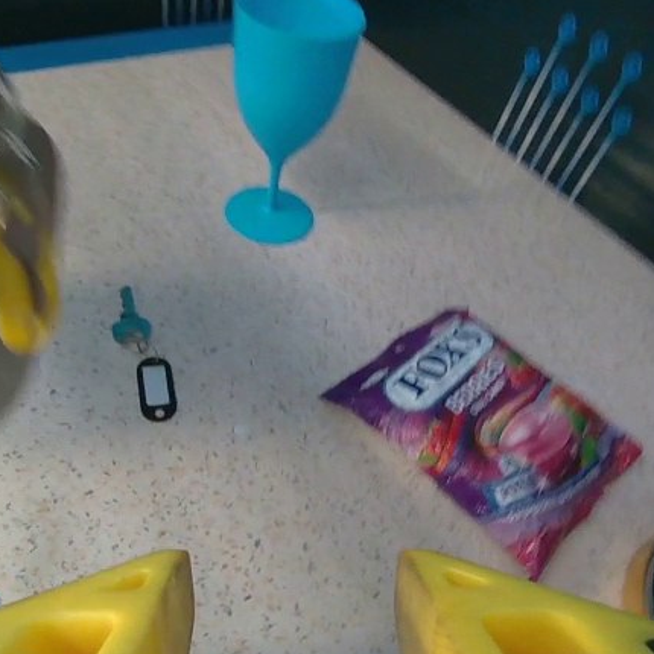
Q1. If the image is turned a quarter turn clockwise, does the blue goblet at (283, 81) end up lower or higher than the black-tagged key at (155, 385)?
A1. Lower.

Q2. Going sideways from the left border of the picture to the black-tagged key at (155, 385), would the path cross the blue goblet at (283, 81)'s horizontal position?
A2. No.

